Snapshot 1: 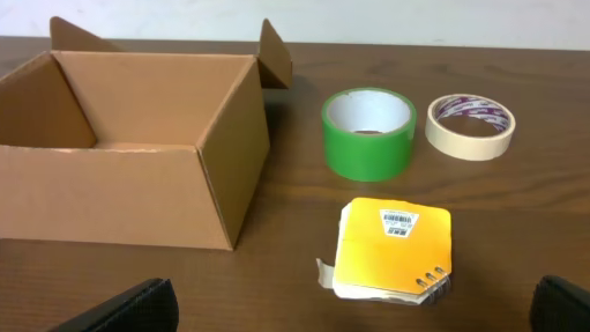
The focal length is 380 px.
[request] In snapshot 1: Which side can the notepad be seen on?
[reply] Right.
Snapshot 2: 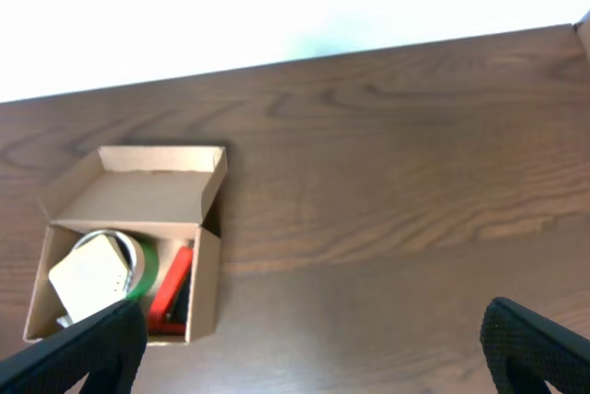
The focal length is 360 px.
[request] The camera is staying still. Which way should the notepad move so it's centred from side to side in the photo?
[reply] Right.
